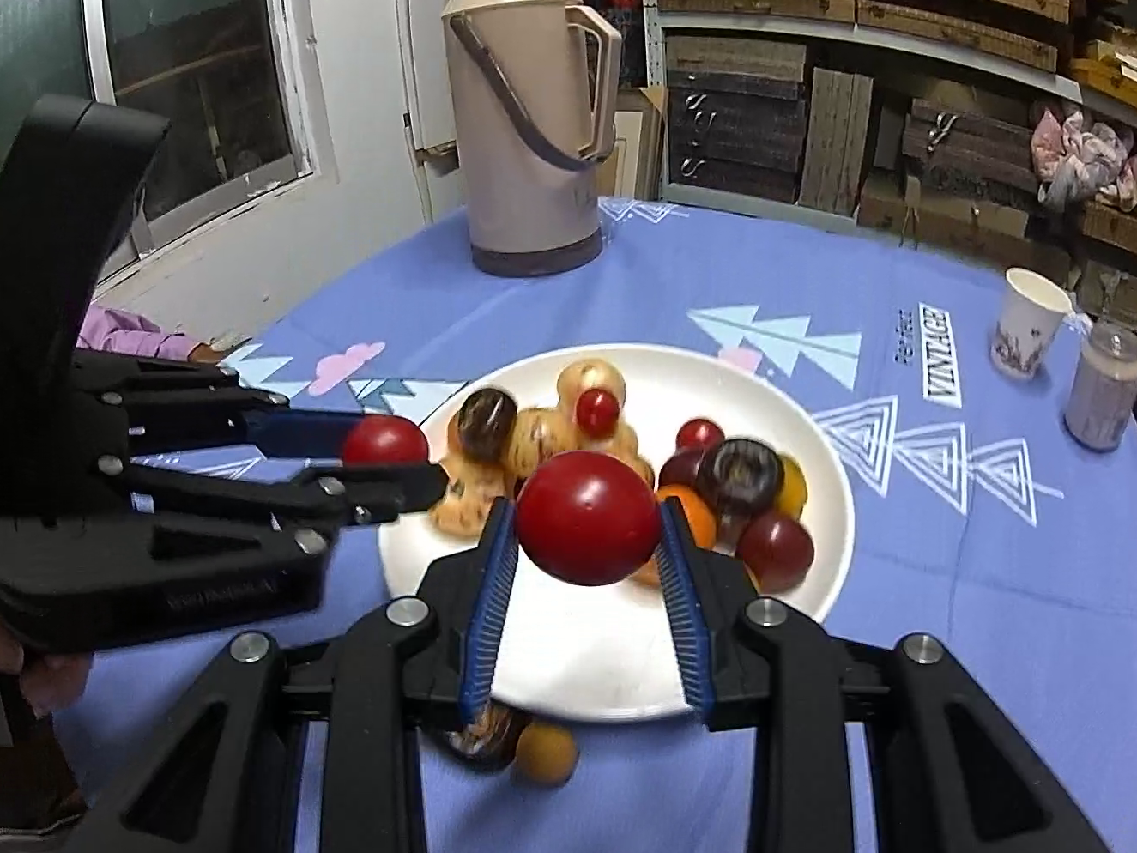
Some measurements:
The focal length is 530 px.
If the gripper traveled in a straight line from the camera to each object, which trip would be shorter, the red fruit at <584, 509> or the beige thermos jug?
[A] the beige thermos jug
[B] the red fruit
B
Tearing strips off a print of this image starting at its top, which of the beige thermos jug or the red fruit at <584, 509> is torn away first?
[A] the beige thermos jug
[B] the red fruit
A
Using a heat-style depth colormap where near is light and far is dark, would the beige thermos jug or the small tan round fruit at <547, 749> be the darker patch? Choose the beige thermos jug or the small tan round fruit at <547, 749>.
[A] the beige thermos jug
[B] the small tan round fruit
A
